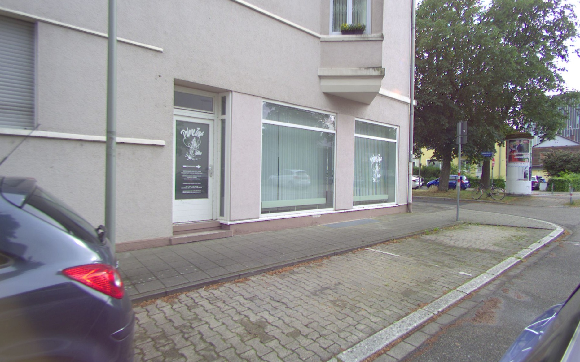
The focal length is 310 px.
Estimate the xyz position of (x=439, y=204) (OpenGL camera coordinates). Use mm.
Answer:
(7093, -1102, -14696)

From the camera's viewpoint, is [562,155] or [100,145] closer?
[100,145]

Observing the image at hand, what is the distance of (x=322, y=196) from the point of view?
8.75 metres

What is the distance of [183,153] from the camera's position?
242 inches

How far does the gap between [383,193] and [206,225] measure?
649 centimetres

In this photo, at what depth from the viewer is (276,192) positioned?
25.2 ft

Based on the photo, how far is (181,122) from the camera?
6131 mm

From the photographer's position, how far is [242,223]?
6.62 m

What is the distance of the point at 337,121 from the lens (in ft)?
28.1

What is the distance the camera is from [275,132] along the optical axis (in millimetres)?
7598

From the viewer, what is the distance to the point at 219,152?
21.6 ft

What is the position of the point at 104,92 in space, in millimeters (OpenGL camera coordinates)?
(-2968, 1373, -4876)

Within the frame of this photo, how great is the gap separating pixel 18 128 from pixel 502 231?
402 inches

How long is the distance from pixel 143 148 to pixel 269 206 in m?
3.09

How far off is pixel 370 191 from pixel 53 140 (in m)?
8.55

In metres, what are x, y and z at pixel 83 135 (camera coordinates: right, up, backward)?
(-3.15, 0.66, -4.66)

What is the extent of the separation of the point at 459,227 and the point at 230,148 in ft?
21.1

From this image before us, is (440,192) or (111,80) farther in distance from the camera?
(440,192)

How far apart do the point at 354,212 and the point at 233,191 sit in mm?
4171

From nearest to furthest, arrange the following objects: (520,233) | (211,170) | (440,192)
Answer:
(211,170), (520,233), (440,192)

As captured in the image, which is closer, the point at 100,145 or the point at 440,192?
the point at 100,145

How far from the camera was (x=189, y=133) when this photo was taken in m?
6.21

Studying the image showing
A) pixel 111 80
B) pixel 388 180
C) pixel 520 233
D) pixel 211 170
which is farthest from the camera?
pixel 388 180
